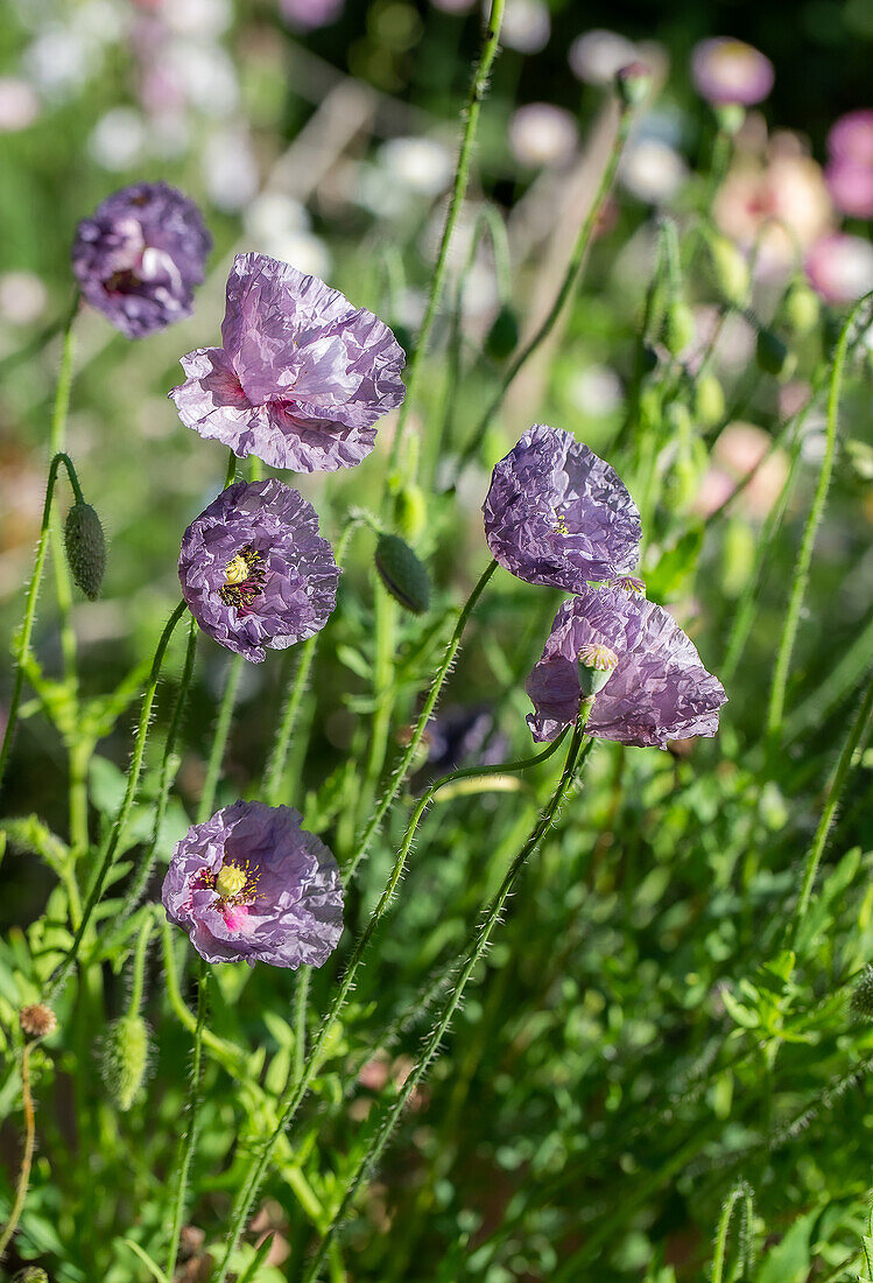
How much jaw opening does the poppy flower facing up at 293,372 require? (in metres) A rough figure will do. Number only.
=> 0.06
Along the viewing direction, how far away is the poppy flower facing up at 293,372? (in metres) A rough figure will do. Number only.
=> 0.52
